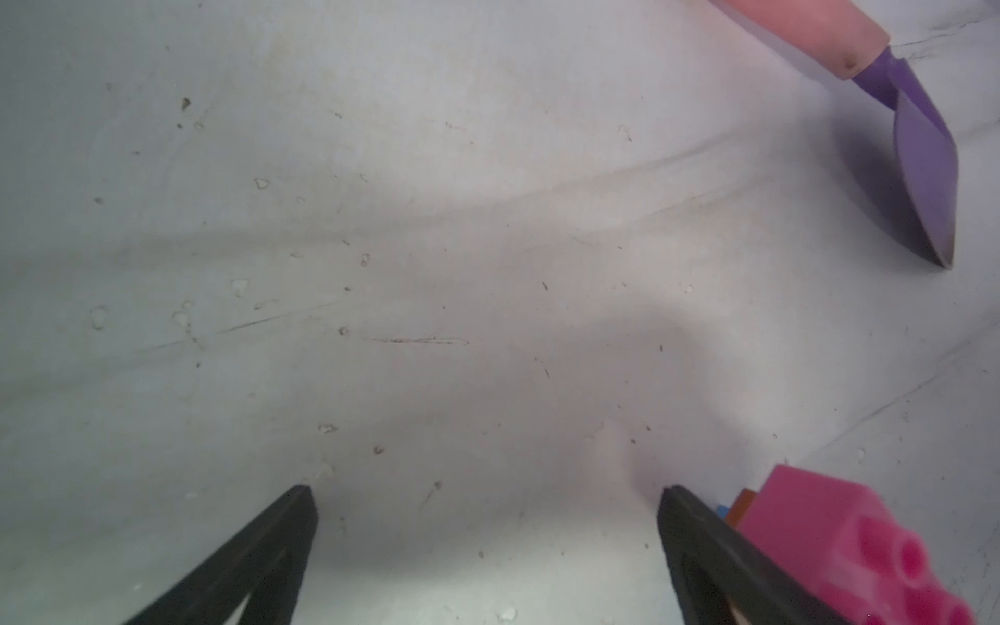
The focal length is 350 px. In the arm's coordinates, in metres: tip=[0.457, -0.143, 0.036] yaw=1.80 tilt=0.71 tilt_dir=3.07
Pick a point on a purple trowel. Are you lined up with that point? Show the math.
Purple trowel: at (824, 27)
Where the gripper would land if lowered straight down: (481, 491)
Gap right in the image ≈ 0.134 m
Gap up in the image ≈ 0.163 m
Image right, in the arm's axes = (cos(yaw), sin(yaw)) = (cos(1.80), sin(1.80)) = (-0.227, 0.974)
Image up, in the arm's axes = (-sin(yaw), cos(yaw)) = (-0.974, -0.227)
Move = gap right × image right + gap up × image up = 0.134 × (-0.227, 0.974) + 0.163 × (-0.974, -0.227) = (-0.189, 0.094) m
Target = tip + move = (0.457, -0.143) + (-0.189, 0.094) = (0.268, -0.049) m
Distance to move = √((-0.189)² + 0.094²) = 0.211 m
Lined up (within 0.02 m)? 0.211 ≥ 0.02, so no
